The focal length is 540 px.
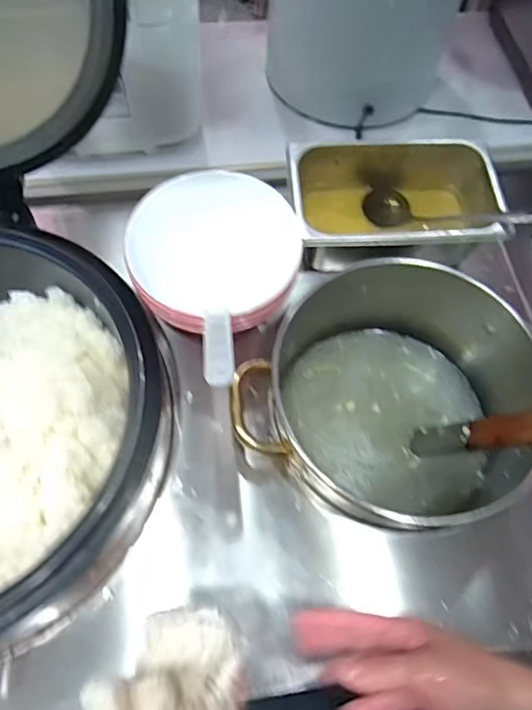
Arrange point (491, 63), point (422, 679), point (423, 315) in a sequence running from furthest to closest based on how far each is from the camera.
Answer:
point (491, 63) > point (423, 315) > point (422, 679)

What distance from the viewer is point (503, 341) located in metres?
0.636

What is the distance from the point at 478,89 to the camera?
0.878 meters

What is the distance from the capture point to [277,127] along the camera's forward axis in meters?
0.835

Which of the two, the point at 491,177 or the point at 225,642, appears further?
the point at 491,177

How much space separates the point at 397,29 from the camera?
2.502ft

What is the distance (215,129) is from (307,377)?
0.409 meters

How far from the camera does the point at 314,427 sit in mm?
699

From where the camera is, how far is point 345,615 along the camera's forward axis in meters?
0.398

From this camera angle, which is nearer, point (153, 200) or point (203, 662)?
point (203, 662)

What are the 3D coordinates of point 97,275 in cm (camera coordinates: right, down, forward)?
(-18.7, -8.8, 59.8)

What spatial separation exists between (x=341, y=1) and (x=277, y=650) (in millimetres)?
813

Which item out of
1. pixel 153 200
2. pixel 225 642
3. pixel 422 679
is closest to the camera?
pixel 422 679

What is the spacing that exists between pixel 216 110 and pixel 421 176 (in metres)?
0.336

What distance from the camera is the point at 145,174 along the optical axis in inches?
31.69

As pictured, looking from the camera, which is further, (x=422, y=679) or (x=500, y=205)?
(x=500, y=205)

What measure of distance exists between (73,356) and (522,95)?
0.804m

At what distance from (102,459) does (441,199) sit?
0.571 m

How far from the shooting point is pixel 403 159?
2.433 ft

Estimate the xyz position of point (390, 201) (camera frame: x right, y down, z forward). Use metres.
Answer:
(0.170, -0.210, 0.737)

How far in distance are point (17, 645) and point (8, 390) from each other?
10.79 inches

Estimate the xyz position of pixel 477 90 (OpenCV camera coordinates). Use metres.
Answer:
(0.344, -0.432, 0.877)

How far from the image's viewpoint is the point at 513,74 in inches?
35.28
